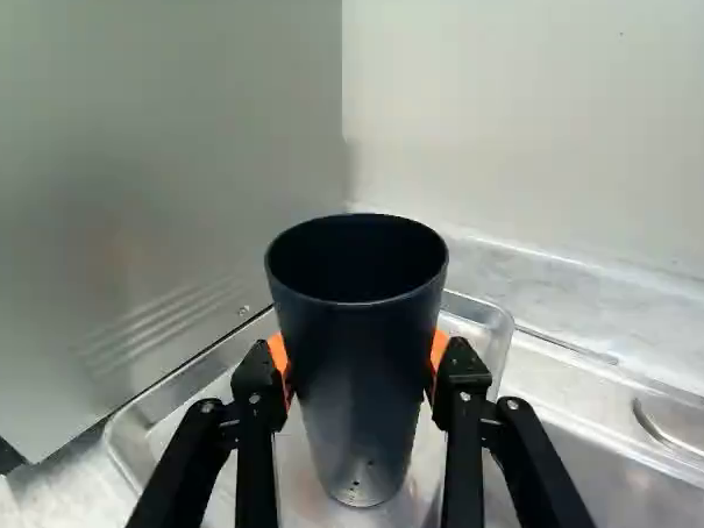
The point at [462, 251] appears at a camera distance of 0.352 meters.
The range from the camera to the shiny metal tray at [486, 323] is 0.321 meters.
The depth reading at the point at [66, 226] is 0.155 meters.
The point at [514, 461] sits 0.102 meters from the camera.
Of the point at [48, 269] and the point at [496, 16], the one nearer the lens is the point at [48, 269].
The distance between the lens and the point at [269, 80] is 0.237 meters.
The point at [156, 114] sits 0.177 meters from the camera.
